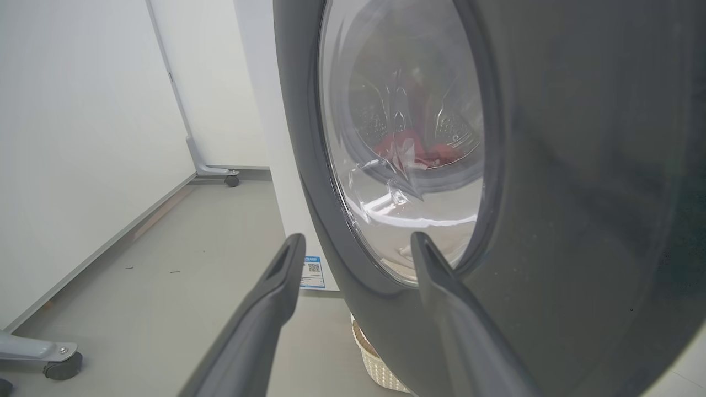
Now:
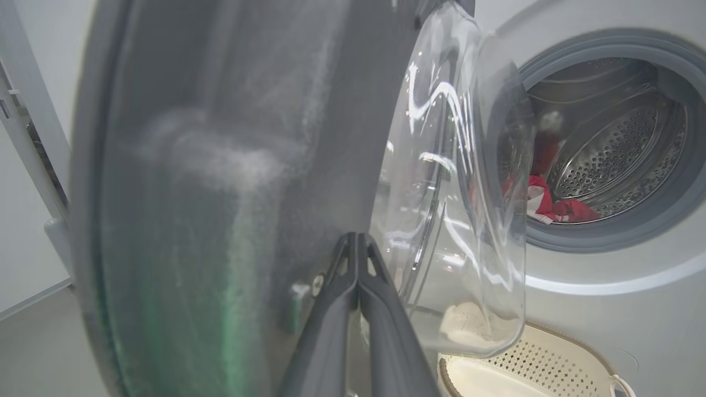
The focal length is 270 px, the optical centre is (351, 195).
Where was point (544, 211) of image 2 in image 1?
[421, 159]
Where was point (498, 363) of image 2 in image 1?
hidden
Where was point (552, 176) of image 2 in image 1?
[429, 131]
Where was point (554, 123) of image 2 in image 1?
[418, 83]
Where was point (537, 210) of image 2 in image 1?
[413, 163]
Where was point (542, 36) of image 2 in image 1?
out of view
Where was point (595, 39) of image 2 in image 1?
out of view
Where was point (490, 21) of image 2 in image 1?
out of view
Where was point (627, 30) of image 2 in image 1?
out of view
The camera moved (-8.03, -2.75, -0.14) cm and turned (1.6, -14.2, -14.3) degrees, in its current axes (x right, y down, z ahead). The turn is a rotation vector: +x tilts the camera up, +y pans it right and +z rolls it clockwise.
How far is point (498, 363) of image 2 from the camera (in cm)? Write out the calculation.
Match in image 1: hidden, so can't triangulate
Depth ≈ 51.4 cm
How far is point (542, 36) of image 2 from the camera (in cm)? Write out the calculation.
Match in image 1: out of view, so can't triangulate
Depth ≈ 33.0 cm
